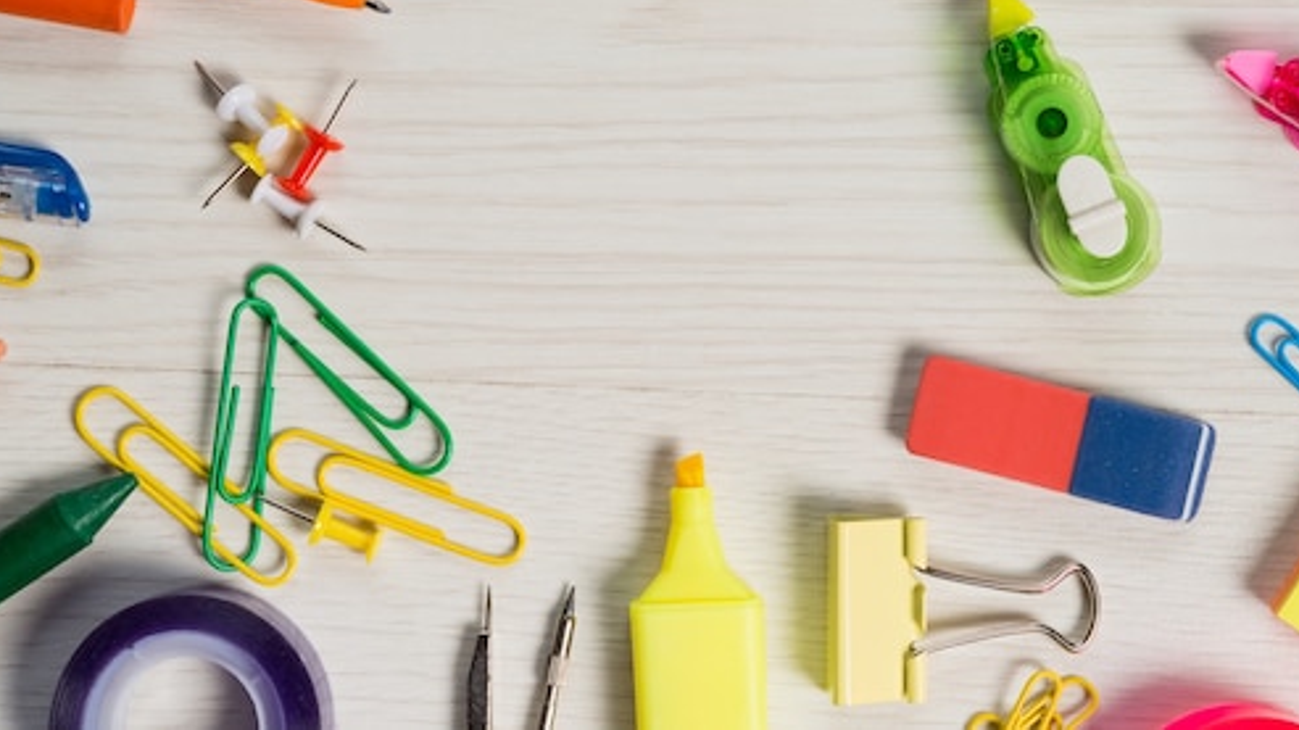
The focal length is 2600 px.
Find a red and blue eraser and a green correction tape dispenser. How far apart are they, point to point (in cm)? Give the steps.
Red and blue eraser: pixel (1060, 438), depth ≈ 48.5 cm
Green correction tape dispenser: pixel (1065, 159), depth ≈ 47.8 cm
Difference across the image ≈ 5.2 cm
Depth difference = 48.5 - 47.8 = 0.7 cm
Distance = sqrt(difference across the image^2 + depth difference^2) = sqrt(5.2^2 + 0.7^2) = 5.2 cm
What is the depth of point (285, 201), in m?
0.488
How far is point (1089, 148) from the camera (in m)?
0.481
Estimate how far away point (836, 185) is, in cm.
49.1
